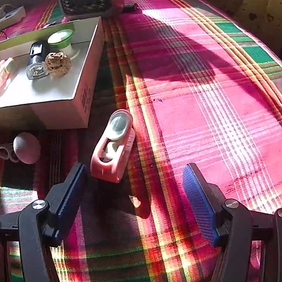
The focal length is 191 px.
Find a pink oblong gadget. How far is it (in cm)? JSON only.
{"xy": [114, 150], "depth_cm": 11.9}
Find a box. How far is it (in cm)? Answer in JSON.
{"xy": [11, 118], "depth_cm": 14.0}
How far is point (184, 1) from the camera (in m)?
0.324
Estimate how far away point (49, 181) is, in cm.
12.8
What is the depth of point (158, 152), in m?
0.136
